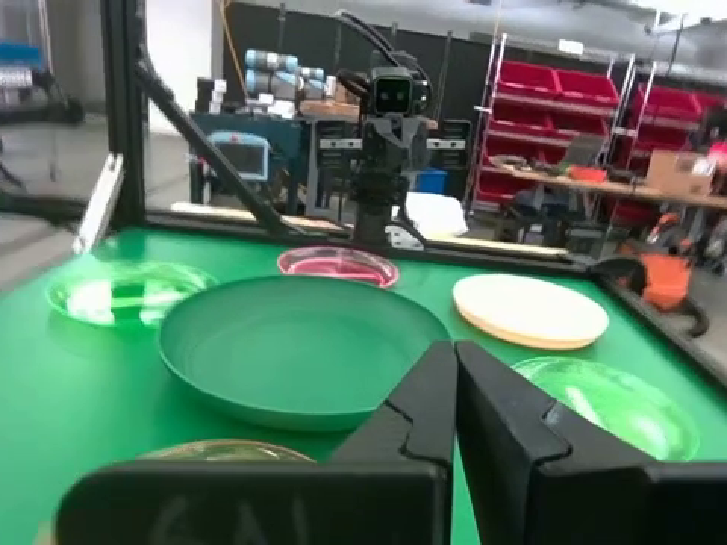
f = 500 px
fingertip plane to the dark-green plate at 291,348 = 12 inches
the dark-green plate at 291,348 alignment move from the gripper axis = 5 inches to the left, 7 inches down
